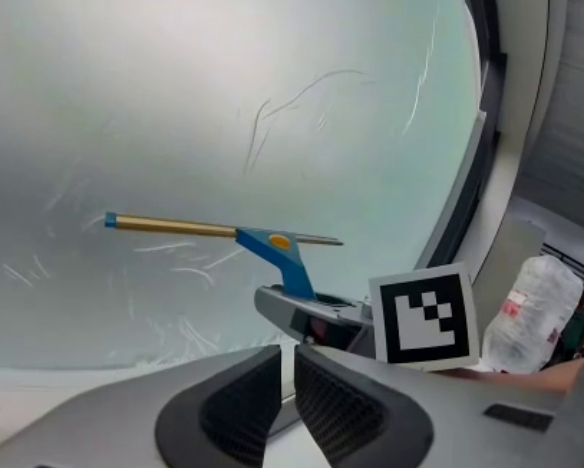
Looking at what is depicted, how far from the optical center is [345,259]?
466mm

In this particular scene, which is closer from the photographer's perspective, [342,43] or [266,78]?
[266,78]

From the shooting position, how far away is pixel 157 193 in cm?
17.6

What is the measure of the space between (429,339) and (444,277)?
39 mm

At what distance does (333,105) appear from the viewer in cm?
26.9

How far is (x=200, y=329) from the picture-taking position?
27.2 cm

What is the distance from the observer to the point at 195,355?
286 millimetres

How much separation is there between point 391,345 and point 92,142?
0.259 metres

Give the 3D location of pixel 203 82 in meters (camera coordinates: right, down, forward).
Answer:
(-0.077, -0.134, 0.162)

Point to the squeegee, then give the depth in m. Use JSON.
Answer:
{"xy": [261, 241], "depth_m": 0.236}

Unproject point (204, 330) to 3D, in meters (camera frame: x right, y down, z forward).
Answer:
(-0.124, 0.138, 0.280)

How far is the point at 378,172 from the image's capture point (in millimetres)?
412

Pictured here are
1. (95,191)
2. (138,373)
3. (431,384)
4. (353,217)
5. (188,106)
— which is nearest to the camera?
(431,384)

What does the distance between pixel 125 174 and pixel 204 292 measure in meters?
0.163

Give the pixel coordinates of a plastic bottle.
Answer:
(533, 310)

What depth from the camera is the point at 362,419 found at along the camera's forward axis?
0.060 meters

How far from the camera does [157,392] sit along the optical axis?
56 millimetres

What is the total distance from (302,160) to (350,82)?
0.461 ft

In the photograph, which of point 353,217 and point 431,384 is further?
point 353,217
